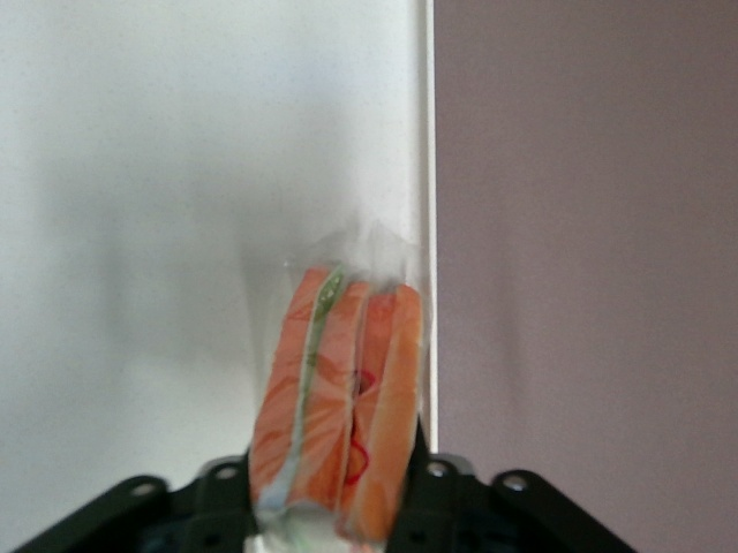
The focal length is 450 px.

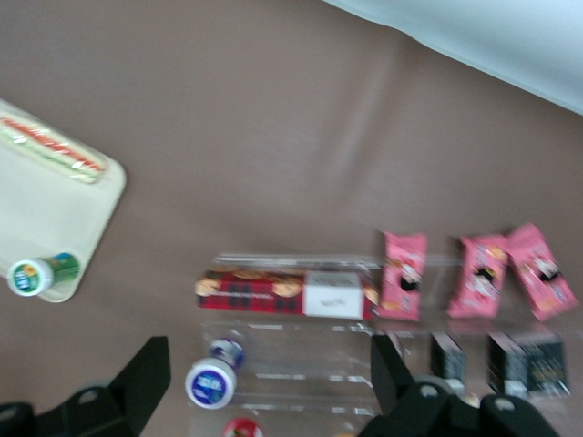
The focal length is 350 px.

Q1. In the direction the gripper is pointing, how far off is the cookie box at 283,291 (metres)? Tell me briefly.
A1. The cookie box at 283,291: 0.30 metres.

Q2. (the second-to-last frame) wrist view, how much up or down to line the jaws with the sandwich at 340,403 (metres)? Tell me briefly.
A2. 0.02 metres up relative to the gripper axis.

